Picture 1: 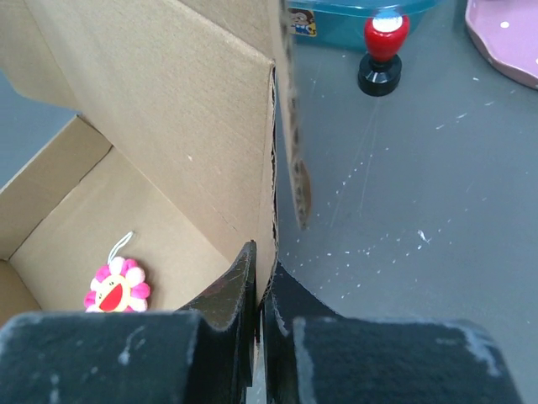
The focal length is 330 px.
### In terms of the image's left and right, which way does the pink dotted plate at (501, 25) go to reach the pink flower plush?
left

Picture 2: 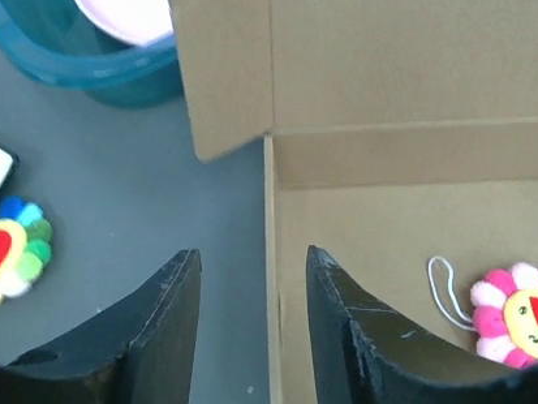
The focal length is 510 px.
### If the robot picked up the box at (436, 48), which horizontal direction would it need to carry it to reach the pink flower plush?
right

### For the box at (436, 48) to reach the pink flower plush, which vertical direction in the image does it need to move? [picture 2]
down

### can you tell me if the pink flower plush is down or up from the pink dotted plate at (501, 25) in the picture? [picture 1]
down

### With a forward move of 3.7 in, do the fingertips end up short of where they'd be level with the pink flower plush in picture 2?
no

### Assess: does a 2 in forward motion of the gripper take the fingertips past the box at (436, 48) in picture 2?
no

